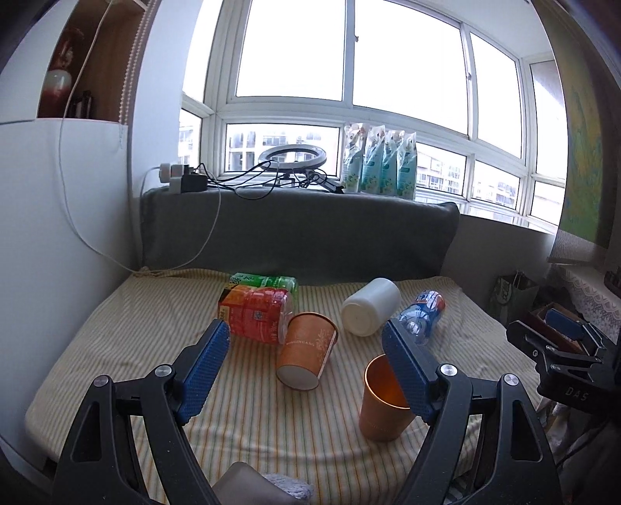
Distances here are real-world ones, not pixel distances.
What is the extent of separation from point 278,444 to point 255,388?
0.276ft

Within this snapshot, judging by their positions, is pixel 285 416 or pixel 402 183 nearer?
pixel 285 416

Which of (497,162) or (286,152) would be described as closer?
(286,152)

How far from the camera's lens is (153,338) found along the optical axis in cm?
30.9

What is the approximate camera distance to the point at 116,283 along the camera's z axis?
0.451 metres

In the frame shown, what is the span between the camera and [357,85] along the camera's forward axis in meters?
1.064

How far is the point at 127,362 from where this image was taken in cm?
24.9

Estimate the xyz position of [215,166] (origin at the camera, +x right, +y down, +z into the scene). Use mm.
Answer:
(-479, -484, 1138)

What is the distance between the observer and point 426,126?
1141 millimetres

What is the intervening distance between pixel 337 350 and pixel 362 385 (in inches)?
3.00

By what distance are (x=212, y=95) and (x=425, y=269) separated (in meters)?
1.266

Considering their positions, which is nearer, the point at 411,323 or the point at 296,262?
the point at 411,323

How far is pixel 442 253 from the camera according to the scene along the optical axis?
589 millimetres

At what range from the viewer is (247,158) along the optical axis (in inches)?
47.65

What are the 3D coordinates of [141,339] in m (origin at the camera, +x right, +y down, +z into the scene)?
(-0.263, 0.129, 0.299)

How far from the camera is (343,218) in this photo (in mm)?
541

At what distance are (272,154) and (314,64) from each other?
0.706m
